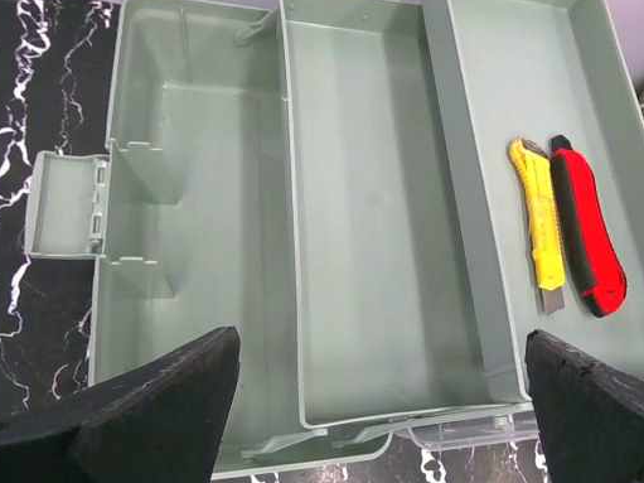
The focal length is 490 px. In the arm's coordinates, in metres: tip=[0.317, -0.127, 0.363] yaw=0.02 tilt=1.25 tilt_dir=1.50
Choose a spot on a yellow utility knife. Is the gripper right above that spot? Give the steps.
Yellow utility knife: pixel (531, 163)
Where the gripper would land: (298, 406)
Offset right in the image ≈ 0.166 m
Offset up in the image ≈ 0.193 m
Image right, in the arm's axes = (cos(yaw), sin(yaw)) = (cos(0.02), sin(0.02)) = (1.000, 0.020)
Image up, in the arm's axes = (-sin(yaw), cos(yaw)) = (-0.020, 1.000)
Move = offset right * image right + offset up * image up = 0.166 * (1.000, 0.020) + 0.193 * (-0.020, 1.000) = (0.162, 0.196) m
Goal = tip + move = (0.317, -0.127) + (0.162, 0.196) = (0.479, 0.069) m
Length of the move = sqrt(0.162^2 + 0.196^2) = 0.254 m
Lined up (within 0.02 m)? 0.254 >= 0.02, so no
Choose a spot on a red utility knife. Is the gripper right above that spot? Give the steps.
Red utility knife: pixel (595, 267)
Where the gripper would land: (298, 406)
Offset right in the image ≈ 0.205 m
Offset up in the image ≈ 0.104 m
Image right, in the arm's axes = (cos(yaw), sin(yaw)) = (cos(0.02), sin(0.02)) = (1.000, 0.020)
Image up, in the arm's axes = (-sin(yaw), cos(yaw)) = (-0.020, 1.000)
Move = offset right * image right + offset up * image up = 0.205 * (1.000, 0.020) + 0.104 * (-0.020, 1.000) = (0.203, 0.108) m
Goal = tip + move = (0.317, -0.127) + (0.203, 0.108) = (0.520, -0.019) m
Length of the move = sqrt(0.203^2 + 0.108^2) = 0.230 m
Lined up (within 0.02 m)? 0.230 >= 0.02, so no
